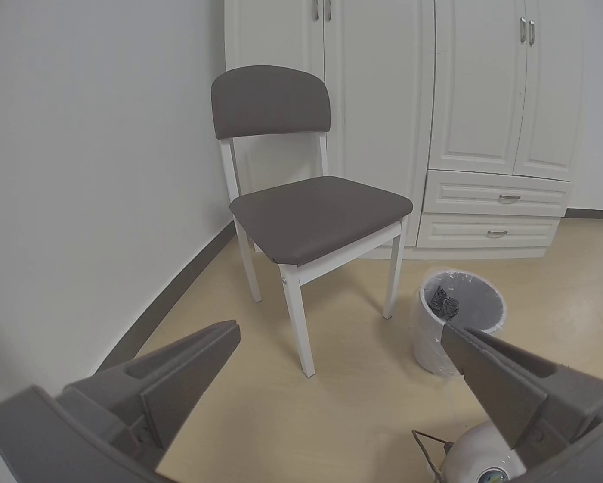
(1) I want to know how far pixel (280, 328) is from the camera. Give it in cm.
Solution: Depth: 75.4 cm.
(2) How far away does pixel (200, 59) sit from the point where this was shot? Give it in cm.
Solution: 81.8 cm from the camera.
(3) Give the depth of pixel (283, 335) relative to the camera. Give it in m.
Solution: That's 0.731 m.
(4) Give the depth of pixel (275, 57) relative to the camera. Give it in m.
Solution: The camera is 0.659 m from pixel (275, 57).
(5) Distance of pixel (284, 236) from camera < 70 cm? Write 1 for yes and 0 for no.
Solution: 1
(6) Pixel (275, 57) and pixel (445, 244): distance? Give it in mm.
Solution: 1057 mm
